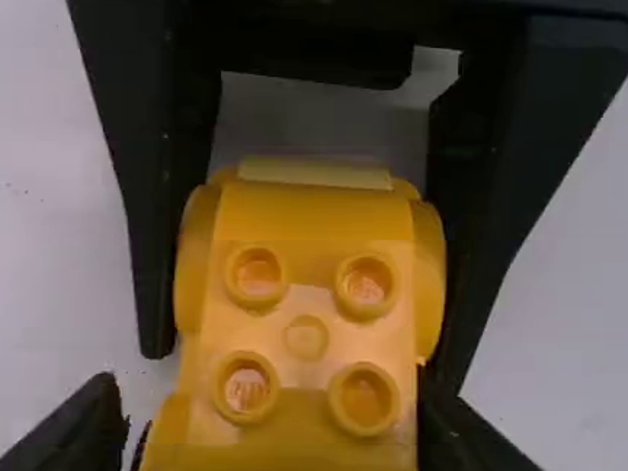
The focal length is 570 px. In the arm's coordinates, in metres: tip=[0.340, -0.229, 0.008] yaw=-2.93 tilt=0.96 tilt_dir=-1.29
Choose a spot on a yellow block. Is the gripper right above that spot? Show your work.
Yellow block: at (310, 288)
Spot straight below the gripper: (259, 398)
Error right in the image ≈ 0.010 m
Error up in the image ≈ 0.014 m
Image right, in the arm's axes = (cos(yaw), sin(yaw)) = (cos(-2.93), sin(-2.93)) = (-0.978, -0.210)
Image up, in the arm's axes = (-sin(yaw), cos(yaw)) = (0.210, -0.978)
Move = error right × image right + error up × image up = 0.010 × (-0.978, -0.210) + 0.014 × (0.210, -0.978) = (-0.007, -0.016) m
New position = tip + move = (0.340, -0.229) + (-0.007, -0.016) = (0.333, -0.245) m
Distance to move = √((-0.007)² + (-0.016)²) = 0.017 m
Lined up (within 0.02 m)? 0.017 < 0.02, so yes
